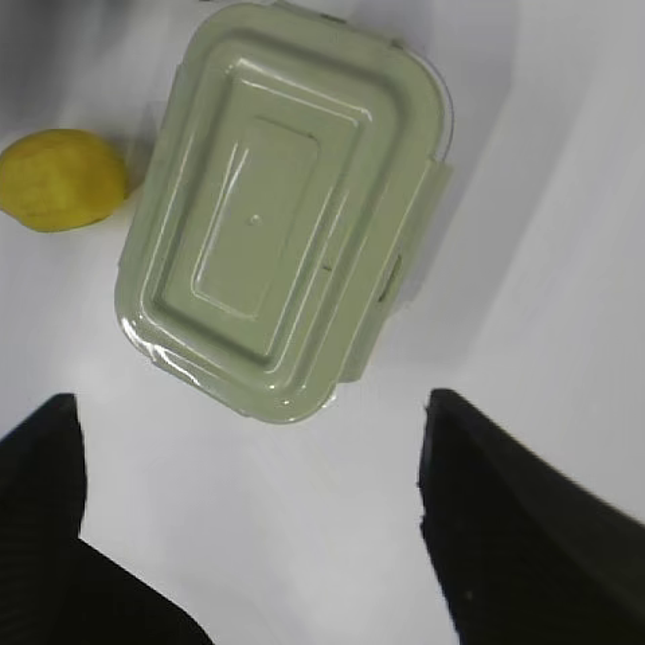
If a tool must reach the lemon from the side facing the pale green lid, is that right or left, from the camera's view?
Right
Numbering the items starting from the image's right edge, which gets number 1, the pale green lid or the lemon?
The pale green lid
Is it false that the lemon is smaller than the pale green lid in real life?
No
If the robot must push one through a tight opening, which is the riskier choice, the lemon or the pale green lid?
The pale green lid
